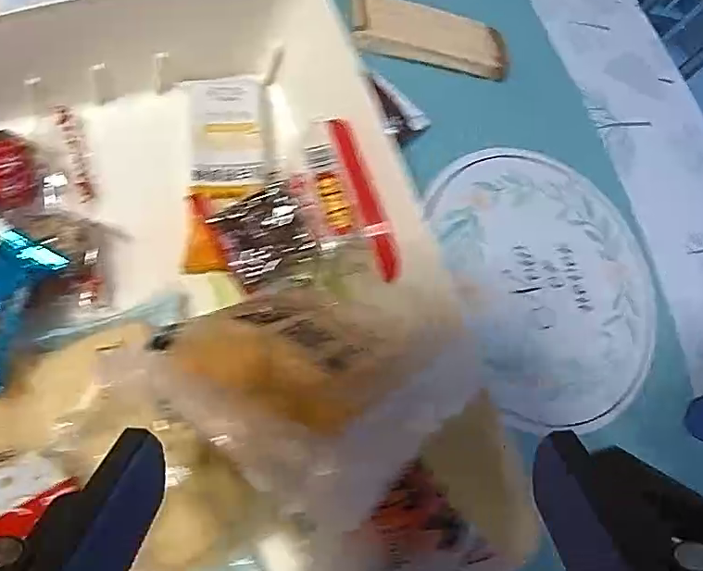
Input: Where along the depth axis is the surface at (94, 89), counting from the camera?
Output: Looks like 0.300 m.
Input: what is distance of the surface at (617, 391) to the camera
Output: 0.365 m or so.
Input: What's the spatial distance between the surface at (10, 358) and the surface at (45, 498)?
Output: roughly 0.072 m
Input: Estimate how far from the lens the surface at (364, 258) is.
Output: The depth is 0.275 m.
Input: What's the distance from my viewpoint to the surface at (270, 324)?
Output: Approximately 0.209 m.
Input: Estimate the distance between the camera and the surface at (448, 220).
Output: Around 0.365 m.
